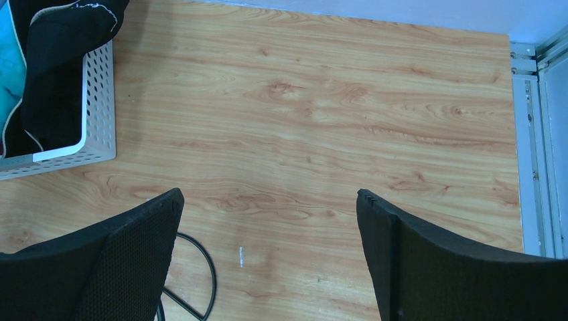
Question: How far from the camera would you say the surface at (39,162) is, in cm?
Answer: I'd say 35.2 cm.

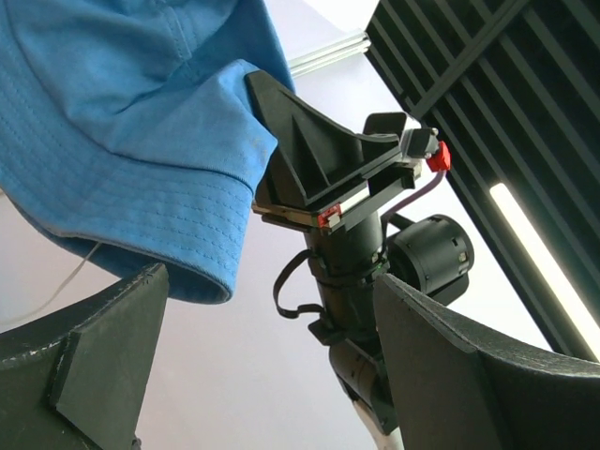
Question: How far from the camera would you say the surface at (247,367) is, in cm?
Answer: I'd say 75.2 cm.

